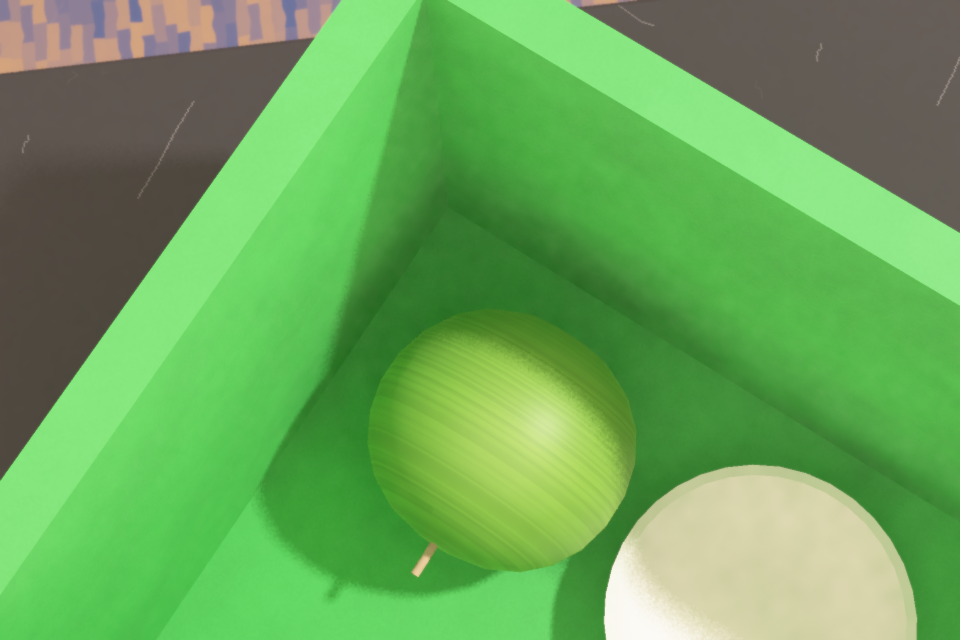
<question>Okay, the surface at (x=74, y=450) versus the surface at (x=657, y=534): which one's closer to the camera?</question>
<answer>The surface at (x=74, y=450).</answer>
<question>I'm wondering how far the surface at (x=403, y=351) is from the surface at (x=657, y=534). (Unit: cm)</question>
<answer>9.5 centimetres.</answer>
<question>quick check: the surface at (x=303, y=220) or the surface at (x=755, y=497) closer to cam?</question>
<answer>The surface at (x=303, y=220).</answer>
